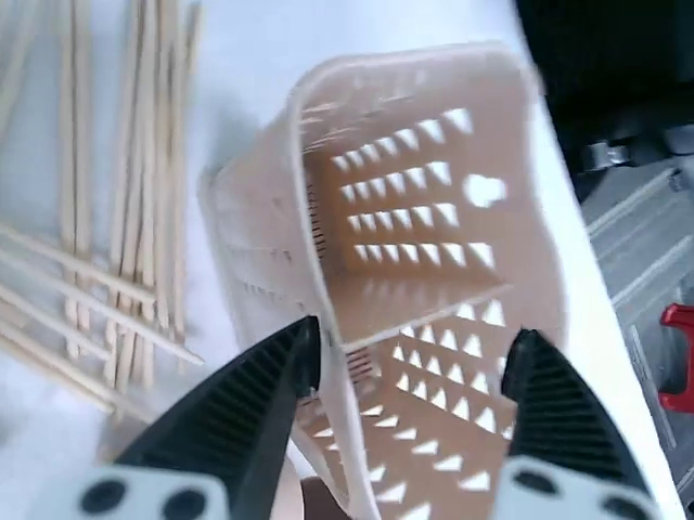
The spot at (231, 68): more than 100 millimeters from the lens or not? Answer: Yes
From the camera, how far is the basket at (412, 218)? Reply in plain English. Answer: Around 229 millimeters.
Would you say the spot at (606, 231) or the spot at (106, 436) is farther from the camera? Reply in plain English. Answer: My answer is the spot at (606, 231).
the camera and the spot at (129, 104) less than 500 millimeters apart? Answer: Yes
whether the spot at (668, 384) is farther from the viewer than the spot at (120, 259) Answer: Yes
